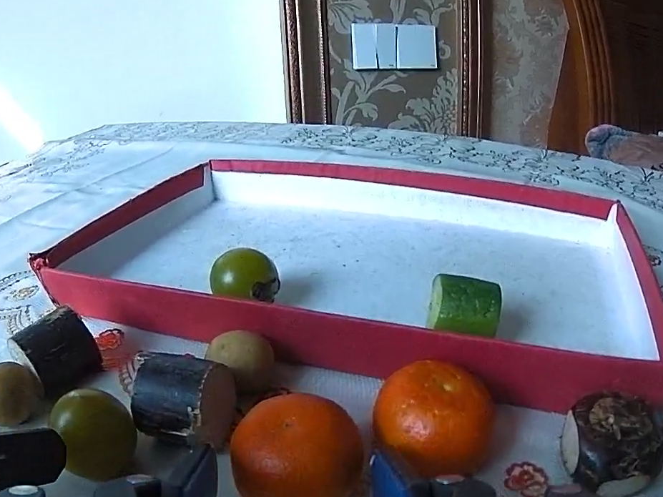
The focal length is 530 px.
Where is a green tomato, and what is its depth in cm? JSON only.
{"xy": [244, 274], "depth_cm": 26.0}
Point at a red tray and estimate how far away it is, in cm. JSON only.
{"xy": [346, 342], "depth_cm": 21.7}
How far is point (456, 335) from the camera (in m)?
0.194
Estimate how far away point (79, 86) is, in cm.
88.2
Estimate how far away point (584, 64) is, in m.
0.938
